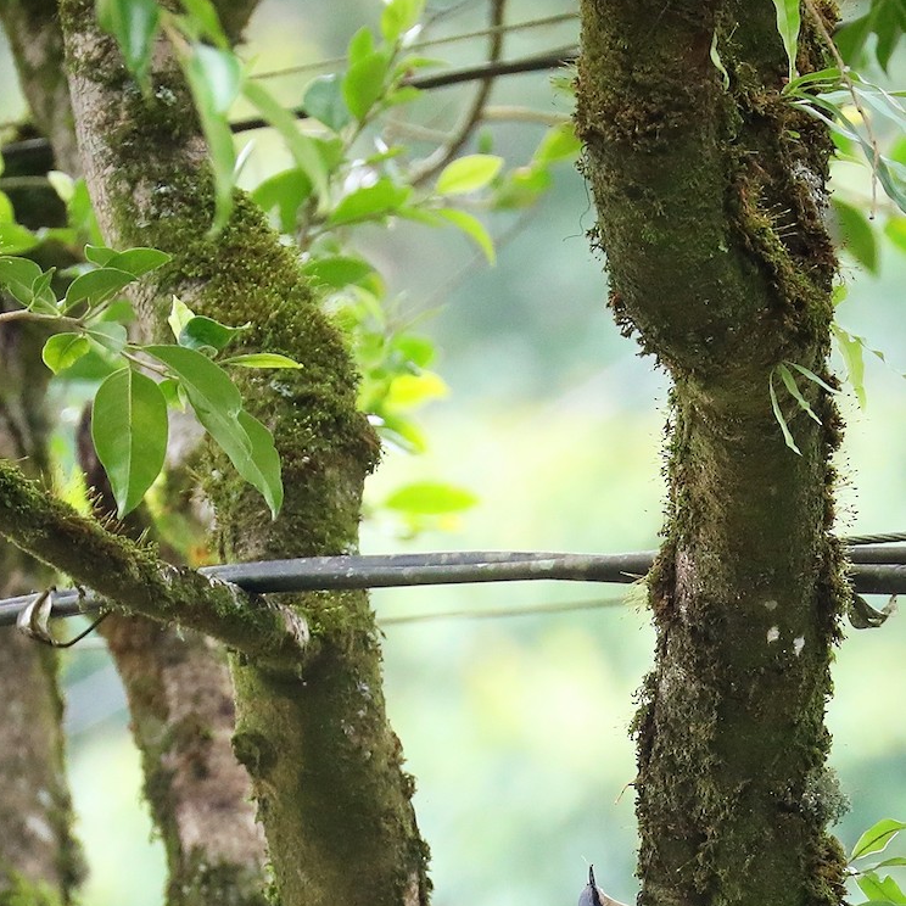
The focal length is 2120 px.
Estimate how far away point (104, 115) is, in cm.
183.0
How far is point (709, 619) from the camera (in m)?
1.467
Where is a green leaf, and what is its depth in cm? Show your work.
Location: (213, 121)
Edge pixels: (210, 45), (222, 229)
Size in the image = sqrt((222 - 210)^2 + (229 - 45)^2) = 184 px
Real size ≈ 9.4 cm
Depth = focal length * real size / size in the image = 2120 * 9.4 / 184 = 108.3 cm
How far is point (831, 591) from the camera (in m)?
1.460
